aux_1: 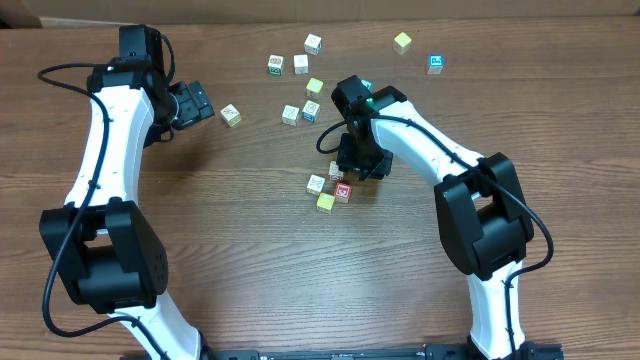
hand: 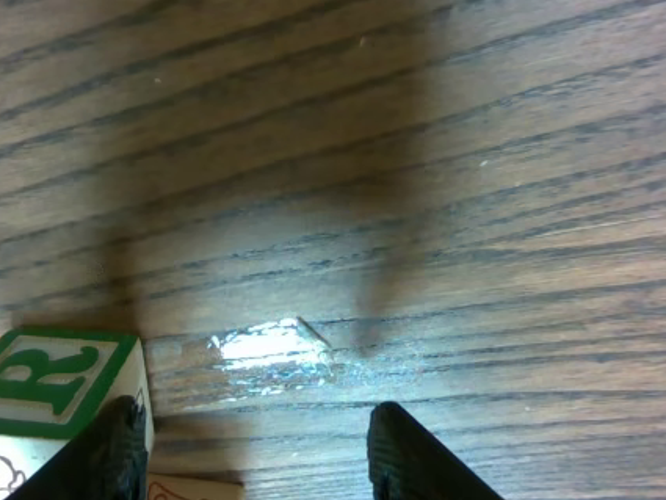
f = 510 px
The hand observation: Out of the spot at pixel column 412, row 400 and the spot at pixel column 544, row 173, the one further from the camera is the spot at pixel column 412, row 400.
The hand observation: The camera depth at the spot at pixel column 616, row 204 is 96 mm.
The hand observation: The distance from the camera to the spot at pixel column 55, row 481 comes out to 60 mm.
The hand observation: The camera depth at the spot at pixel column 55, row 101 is 83 mm.
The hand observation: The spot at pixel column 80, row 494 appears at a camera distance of 60 mm.
